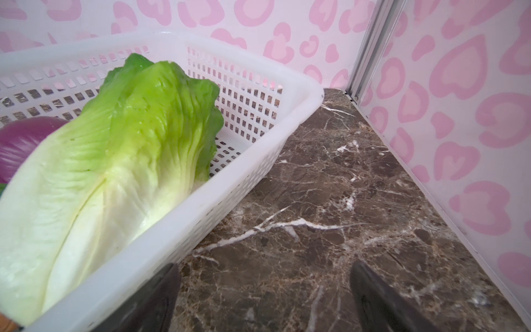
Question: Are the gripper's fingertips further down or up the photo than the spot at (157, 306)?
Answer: up

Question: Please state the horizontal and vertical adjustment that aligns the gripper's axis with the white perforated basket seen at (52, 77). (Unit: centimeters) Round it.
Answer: 23 left; 8 up

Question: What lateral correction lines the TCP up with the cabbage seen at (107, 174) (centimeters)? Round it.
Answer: 9 left

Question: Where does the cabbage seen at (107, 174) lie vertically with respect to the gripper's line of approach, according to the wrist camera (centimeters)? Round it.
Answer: 3 up

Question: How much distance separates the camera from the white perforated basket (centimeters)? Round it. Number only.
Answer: 20

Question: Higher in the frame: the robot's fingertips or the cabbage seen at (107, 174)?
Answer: the cabbage seen at (107, 174)

